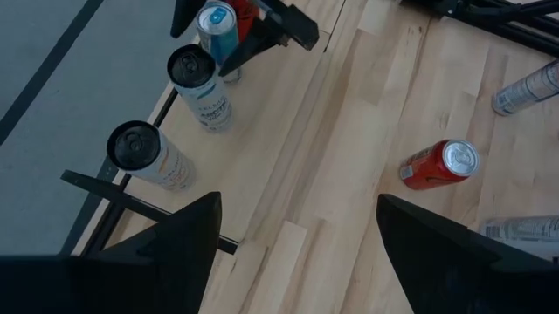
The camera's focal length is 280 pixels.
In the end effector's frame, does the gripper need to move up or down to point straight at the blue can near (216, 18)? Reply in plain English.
For pointing at the blue can near (216, 18), the required vertical shift in the gripper's frame is up.
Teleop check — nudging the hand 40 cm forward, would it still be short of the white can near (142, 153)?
no
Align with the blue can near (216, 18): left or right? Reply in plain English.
The blue can near (216, 18) lies to the gripper's left.
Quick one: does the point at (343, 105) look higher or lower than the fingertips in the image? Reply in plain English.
In the image, the point at (343, 105) appears higher than the fingertips.
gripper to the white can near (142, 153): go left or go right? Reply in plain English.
Relative to the end effector, the white can near (142, 153) falls on the left.
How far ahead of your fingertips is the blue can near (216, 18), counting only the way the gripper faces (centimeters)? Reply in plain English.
The remaining forward travel before the fingers are even with the blue can near (216, 18) is 30.4 cm.
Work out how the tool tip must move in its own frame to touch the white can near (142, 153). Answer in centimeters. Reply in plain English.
Using the gripper's own axes, the move from the fingertips to the white can near (142, 153) is 15.3 cm left, 3.6 cm down and 17.6 cm forward.
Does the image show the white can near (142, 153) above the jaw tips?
Yes.
